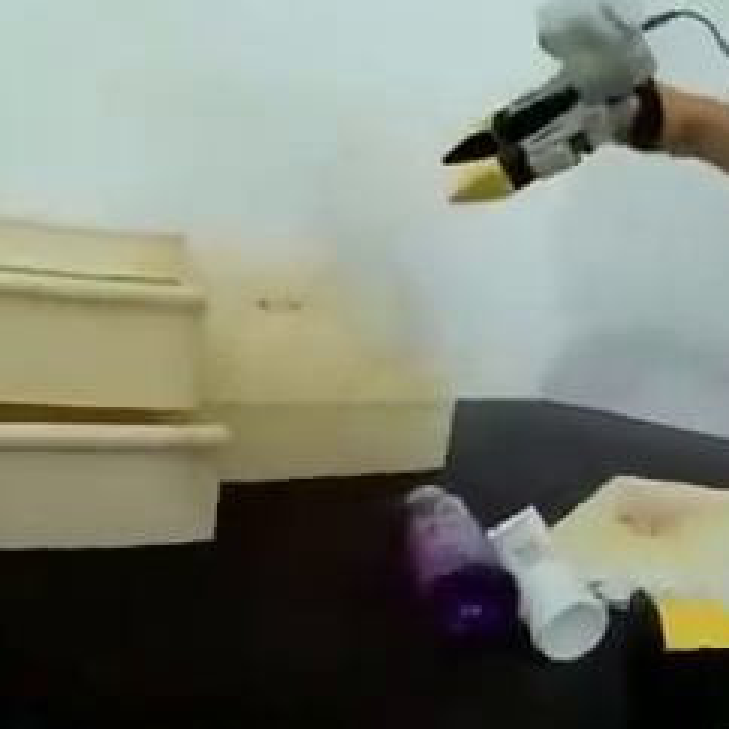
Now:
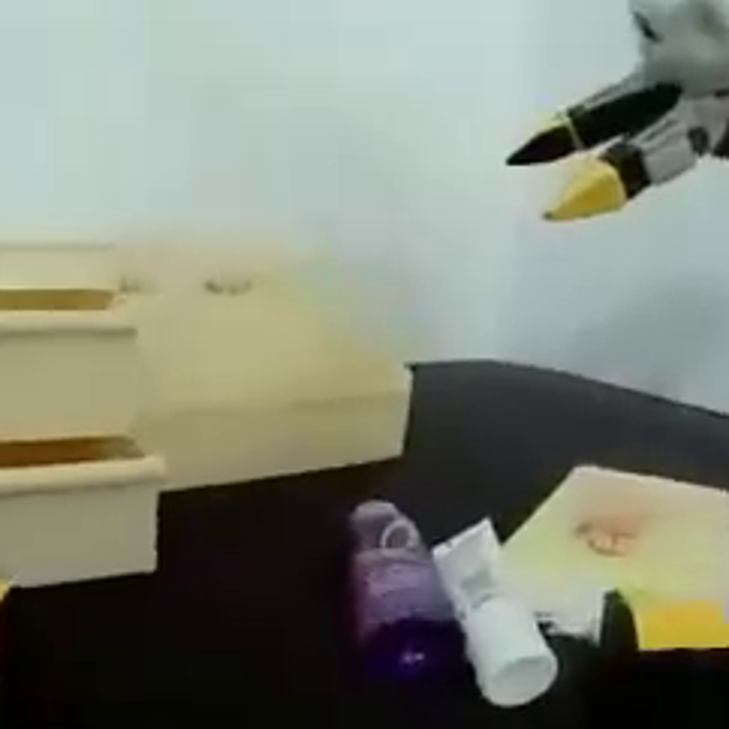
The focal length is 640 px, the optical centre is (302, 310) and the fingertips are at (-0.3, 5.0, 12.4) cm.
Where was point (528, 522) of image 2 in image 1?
[572, 514]
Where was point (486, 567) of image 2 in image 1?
[535, 539]
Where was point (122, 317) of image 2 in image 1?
[192, 293]
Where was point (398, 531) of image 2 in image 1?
[448, 505]
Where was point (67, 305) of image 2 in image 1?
[138, 281]
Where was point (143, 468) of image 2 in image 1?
[211, 434]
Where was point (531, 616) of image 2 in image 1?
[581, 575]
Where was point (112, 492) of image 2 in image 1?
[182, 454]
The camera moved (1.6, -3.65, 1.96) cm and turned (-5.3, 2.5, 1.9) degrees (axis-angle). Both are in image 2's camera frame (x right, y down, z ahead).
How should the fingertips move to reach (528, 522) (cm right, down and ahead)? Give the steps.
Match in image 1: (572, 514)
Lens distortion: large, but it has little effect on this depth
Corrected for the turn = (572, 514) rotated by (5.3, -2.5, -1.9) degrees = (539, 439)
Shift in y = 439 − 522 = -83 px
Pixels from centre = 439 − 310 = 129 px
Depth = (focal length × move down − pixels from centre × move ahead) / shift = (640 × (-3.65) − 129 × 1.96) / (-83) = (-2336 − 252.84) / (-83) = -2588.84 / (-83) = 31.2 cm
Right of the camera ≈ 12.0 cm
Down from the camera ≈ 11.3 cm
From the fingertips = (right, down, depth) − fingertips = (12.0, 11.3, 31.2) − (-0.3, 5.0, 12.4) = (12.3, 6.3, 18.8) cm
Between the fingers? no
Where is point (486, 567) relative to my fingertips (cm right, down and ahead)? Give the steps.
Match in image 1: (535, 539)
Lens distortion: large, but it has little effect on this depth
Corrected for the turn = (535, 539) rotated by (5.3, -2.5, -1.9) degrees = (504, 464)
Shift in y = 464 − 567 = -103 px
Pixels from centre = 464 − 310 = 154 px
Depth = (focal length × move down − pixels from centre × move ahead) / shift = (640 × (-3.65) − 154 × 1.96) / (-103) = (-2336 − 301.84) / (-103) = -2637.84 / (-103) = 25.6 cm
Right of the camera ≈ 8.1 cm
Down from the camera ≈ 11.3 cm
From the fingertips = (right, down, depth) − fingertips = (8.1, 11.3, 25.6) − (-0.3, 5.0, 12.4) = (8.4, 6.3, 13.2) cm
Between the fingers? no
